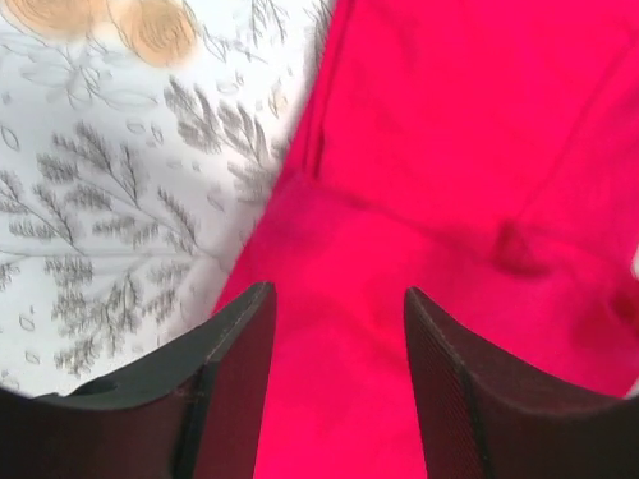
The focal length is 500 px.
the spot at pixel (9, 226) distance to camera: 20.6 centimeters
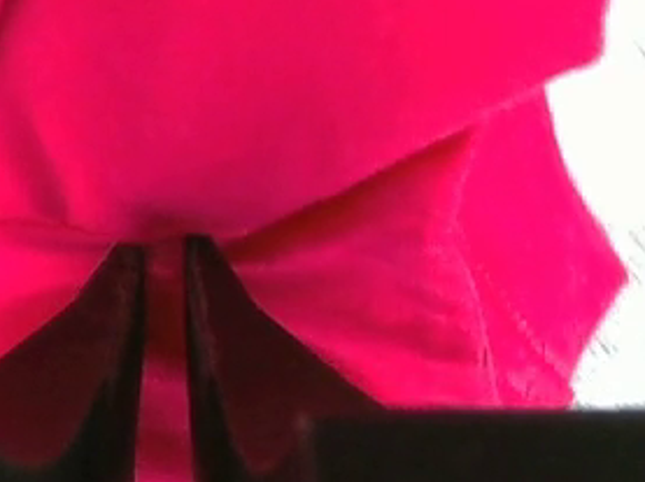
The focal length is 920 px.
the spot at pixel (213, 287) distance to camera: 11.7 centimeters
